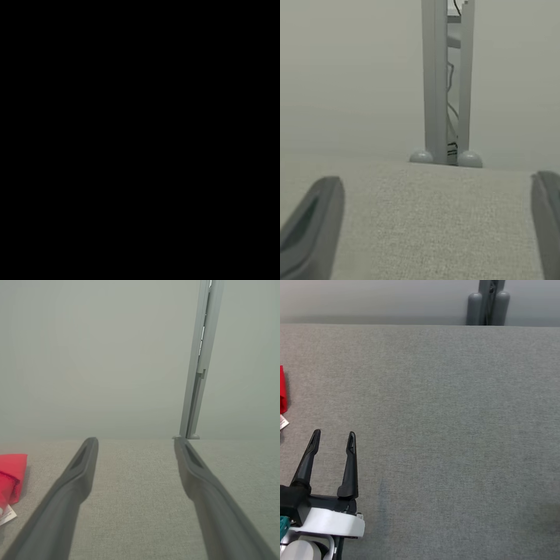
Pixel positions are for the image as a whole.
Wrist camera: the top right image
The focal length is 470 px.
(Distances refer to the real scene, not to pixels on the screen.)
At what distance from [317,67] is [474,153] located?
10.88 inches

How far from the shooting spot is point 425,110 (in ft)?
2.335

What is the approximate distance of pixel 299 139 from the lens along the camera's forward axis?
773mm

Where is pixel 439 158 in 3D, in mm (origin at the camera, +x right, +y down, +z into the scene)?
(30, 30, 746)

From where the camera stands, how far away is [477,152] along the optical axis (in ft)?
2.413

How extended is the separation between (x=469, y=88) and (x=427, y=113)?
7.4cm

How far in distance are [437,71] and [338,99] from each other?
164mm

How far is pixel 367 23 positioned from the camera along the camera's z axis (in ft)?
2.190

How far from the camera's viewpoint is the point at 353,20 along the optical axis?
0.670 meters

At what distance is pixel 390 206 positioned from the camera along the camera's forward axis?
1.189ft

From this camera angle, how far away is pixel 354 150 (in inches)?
30.02

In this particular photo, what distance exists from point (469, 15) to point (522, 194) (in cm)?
34.1

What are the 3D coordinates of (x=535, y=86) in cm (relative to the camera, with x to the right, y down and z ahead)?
(16.4, -7.6, 66.8)

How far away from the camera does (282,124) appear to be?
767mm

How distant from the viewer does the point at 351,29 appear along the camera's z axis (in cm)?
67.6

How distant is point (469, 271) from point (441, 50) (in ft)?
1.418

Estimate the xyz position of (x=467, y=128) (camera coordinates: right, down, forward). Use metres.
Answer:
(0.073, -0.017, 0.721)
